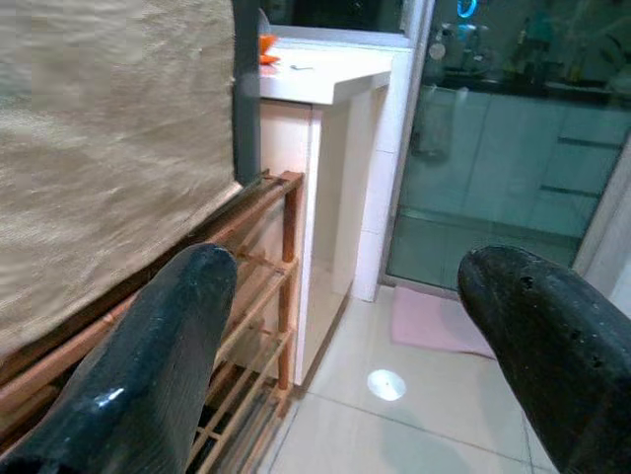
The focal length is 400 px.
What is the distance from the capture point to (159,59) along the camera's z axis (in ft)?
1.12

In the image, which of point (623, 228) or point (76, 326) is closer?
point (76, 326)

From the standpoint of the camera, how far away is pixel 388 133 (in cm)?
115.2

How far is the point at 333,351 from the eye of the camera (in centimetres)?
115.7

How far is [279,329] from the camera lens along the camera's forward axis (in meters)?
0.86

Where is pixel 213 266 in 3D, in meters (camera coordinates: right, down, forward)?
(-0.023, 0.007, 0.089)

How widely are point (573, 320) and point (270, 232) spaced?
70.5 cm

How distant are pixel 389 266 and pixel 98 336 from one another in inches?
50.37

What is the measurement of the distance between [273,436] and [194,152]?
75.1 centimetres

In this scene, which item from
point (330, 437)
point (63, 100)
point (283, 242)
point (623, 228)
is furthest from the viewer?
point (623, 228)

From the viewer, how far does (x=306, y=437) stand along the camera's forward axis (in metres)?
0.92

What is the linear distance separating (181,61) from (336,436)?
0.86m

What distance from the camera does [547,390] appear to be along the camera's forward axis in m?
0.07

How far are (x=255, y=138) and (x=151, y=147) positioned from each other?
233mm

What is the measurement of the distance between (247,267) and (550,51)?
1061mm

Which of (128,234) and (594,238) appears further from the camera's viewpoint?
(594,238)

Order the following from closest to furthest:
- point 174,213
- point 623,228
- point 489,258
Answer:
point 489,258 → point 174,213 → point 623,228

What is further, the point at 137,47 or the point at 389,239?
the point at 389,239

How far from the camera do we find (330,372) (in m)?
1.08

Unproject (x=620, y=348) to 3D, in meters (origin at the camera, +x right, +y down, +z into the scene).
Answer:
(0.046, 0.017, 0.060)

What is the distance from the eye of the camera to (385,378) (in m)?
1.08

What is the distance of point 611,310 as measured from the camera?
2.62 inches

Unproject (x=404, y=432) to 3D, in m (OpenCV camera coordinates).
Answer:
(0.212, 0.470, 0.944)
